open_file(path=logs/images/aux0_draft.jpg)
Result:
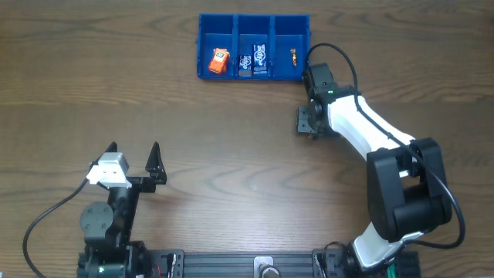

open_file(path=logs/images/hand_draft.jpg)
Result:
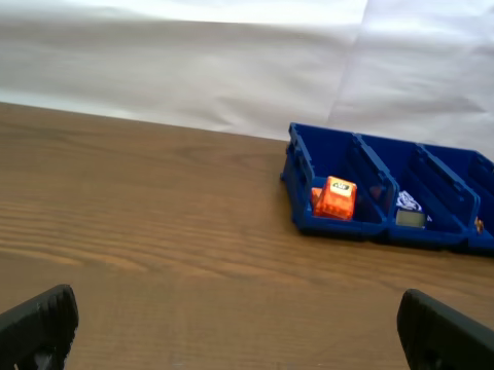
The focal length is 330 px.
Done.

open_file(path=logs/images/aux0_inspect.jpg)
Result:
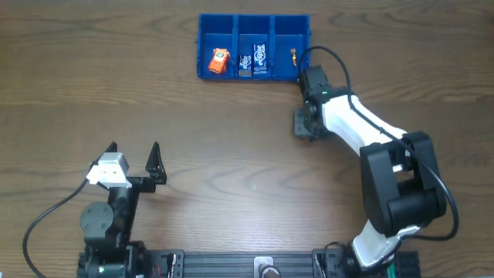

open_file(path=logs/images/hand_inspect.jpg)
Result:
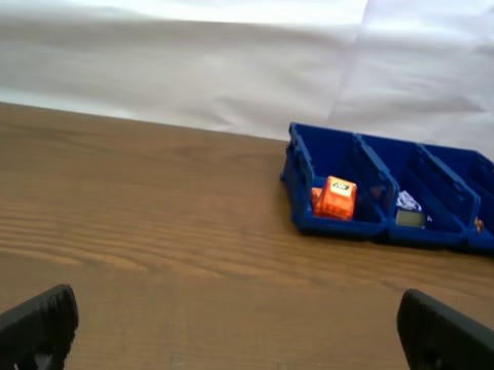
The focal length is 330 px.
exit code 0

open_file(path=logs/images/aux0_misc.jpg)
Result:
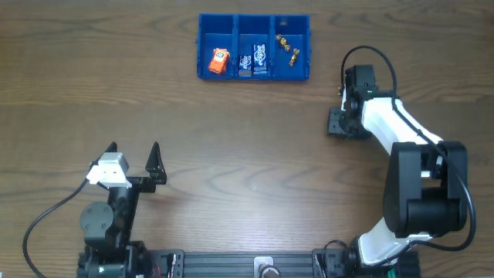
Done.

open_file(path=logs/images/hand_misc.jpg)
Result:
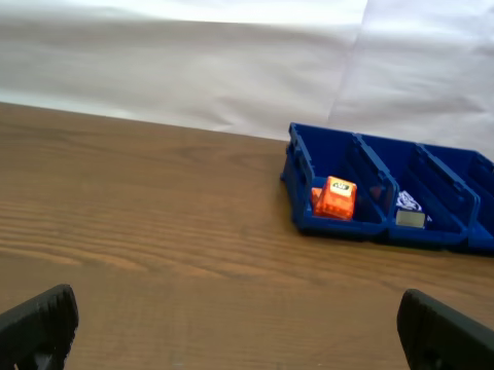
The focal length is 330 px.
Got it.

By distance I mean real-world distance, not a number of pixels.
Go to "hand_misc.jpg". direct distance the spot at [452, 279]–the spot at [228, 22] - 45.8 cm
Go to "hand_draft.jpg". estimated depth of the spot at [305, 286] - 33.2 cm
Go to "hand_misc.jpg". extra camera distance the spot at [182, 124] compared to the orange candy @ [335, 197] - 20.0 cm
